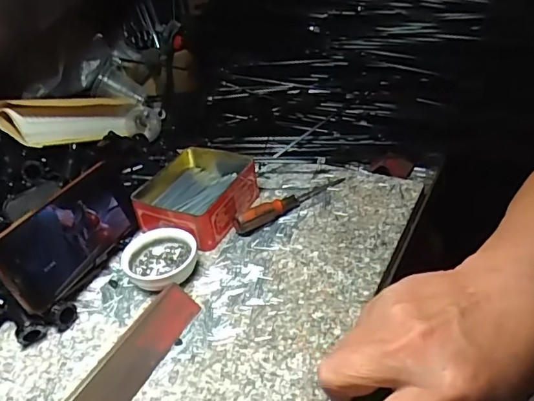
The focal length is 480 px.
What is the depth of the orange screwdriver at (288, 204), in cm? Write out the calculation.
Edge pixels: (238, 234), (340, 178)
True size parallel to the image plane: about 13.1 cm
Apparent size = sqrt((340 - 238)^2 + (234 - 178)^2) = 116 px
Distance from the camera = focal length * true size / apparent size = 480 * 13.1 / 116 = 54.2 cm
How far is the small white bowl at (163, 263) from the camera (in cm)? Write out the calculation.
Edge pixels: (120, 259), (197, 259)
True size parallel to the image plane: about 7.6 cm
Apparent size = 197 - 120 = 77 px
Distance from the camera = focal length * true size / apparent size = 480 * 7.6 / 77 = 47.4 cm
